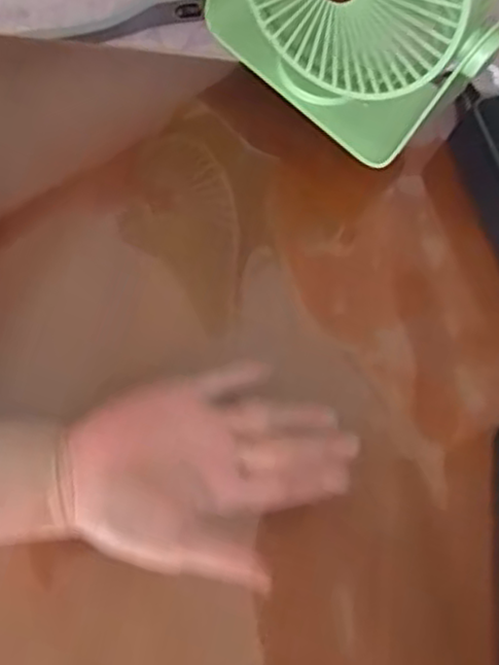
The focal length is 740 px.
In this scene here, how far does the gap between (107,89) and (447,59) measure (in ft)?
0.81

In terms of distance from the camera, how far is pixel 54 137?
52.1 centimetres

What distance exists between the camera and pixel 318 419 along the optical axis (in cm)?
44.4

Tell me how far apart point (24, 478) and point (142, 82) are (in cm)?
29.0

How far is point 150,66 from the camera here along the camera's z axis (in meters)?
0.51

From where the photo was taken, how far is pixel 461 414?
469 mm

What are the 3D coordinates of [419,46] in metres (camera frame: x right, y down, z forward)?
(0.087, -0.149, 0.382)

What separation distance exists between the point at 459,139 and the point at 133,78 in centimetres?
23.2

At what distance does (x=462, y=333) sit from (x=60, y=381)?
29.9cm

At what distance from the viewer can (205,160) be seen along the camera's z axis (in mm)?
596

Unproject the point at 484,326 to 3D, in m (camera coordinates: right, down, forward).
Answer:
(0.144, -0.006, 0.482)

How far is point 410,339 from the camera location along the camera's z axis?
1.562 ft

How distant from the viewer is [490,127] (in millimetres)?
472

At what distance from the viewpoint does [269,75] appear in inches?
18.37

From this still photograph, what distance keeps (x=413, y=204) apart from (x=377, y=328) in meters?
0.09

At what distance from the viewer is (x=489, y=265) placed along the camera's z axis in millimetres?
494

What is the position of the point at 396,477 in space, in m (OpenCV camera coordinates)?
(0.085, 0.084, 0.465)
